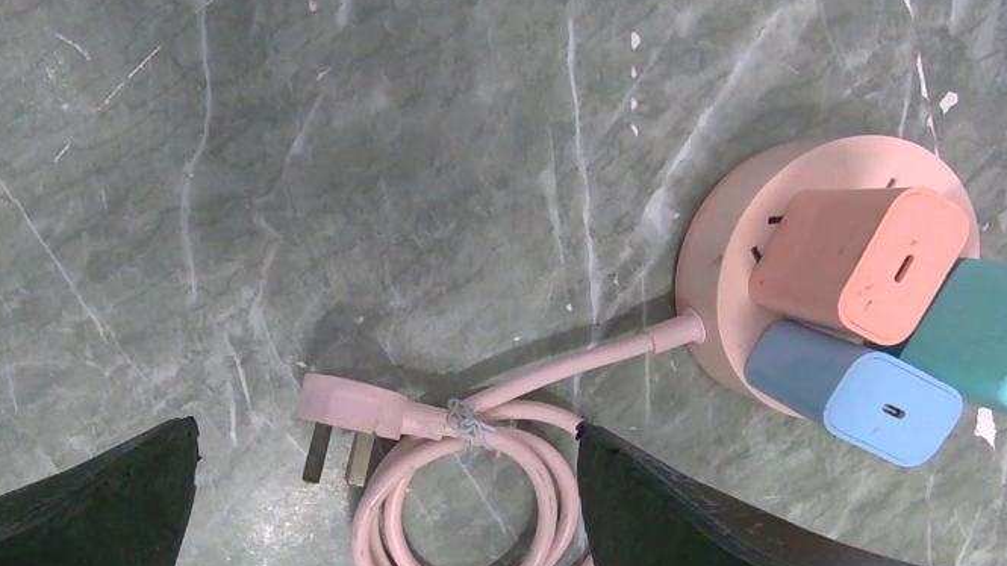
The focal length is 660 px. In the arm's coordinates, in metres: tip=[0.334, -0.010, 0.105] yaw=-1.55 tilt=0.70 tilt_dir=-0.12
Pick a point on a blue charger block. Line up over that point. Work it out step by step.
Blue charger block: at (879, 403)
Spot straight below the gripper: (365, 356)
Gap right in the image: about 0.147 m
Gap up in the image: about -0.002 m
Image right, in the arm's axes = (cos(yaw), sin(yaw)) = (cos(-1.55), sin(-1.55)) = (0.021, -1.000)
Image up, in the arm's axes = (-sin(yaw), cos(yaw)) = (1.000, 0.021)
Move = gap right * image right + gap up * image up = 0.147 * (0.021, -1.000) + (-0.002) * (1.000, 0.021) = (0.001, -0.147) m
New position = tip + move = (0.334, -0.010) + (0.001, -0.147) = (0.335, -0.157) m
Length of the move = sqrt(0.001^2 + (-0.147)^2) = 0.147 m
Already lined up (within 0.02 m)? 0.147 >= 0.02, so no
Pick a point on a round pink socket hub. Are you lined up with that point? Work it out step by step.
Round pink socket hub: at (853, 164)
Spot straight below the gripper: (365, 356)
Gap right in the image: about 0.161 m
Gap up in the image: about 0.070 m
Image right, in the arm's axes = (cos(yaw), sin(yaw)) = (cos(-1.55), sin(-1.55)) = (0.021, -1.000)
Image up, in the arm's axes = (-sin(yaw), cos(yaw)) = (1.000, 0.021)
Move = gap right * image right + gap up * image up = 0.161 * (0.021, -1.000) + 0.070 * (1.000, 0.021) = (0.073, -0.160) m
New position = tip + move = (0.334, -0.010) + (0.073, -0.160) = (0.407, -0.170) m
Length of the move = sqrt(0.073^2 + (-0.160)^2) = 0.176 m
Lined up (within 0.02 m)? 0.176 >= 0.02, so no
